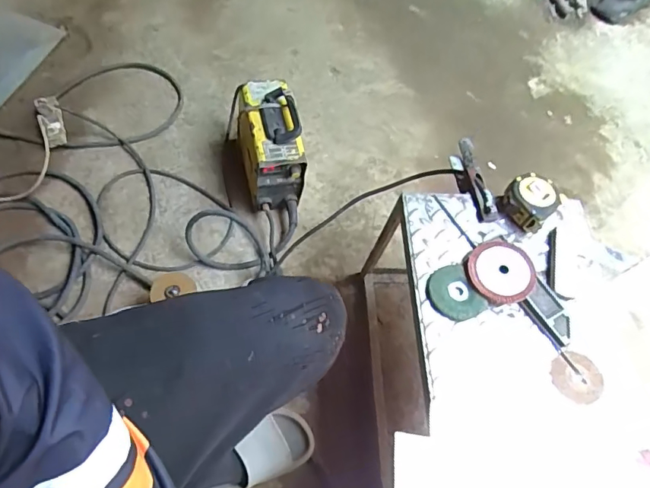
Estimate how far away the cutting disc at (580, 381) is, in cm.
67.4
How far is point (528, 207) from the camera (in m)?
0.749
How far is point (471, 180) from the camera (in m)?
0.802
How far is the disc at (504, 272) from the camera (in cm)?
71.8
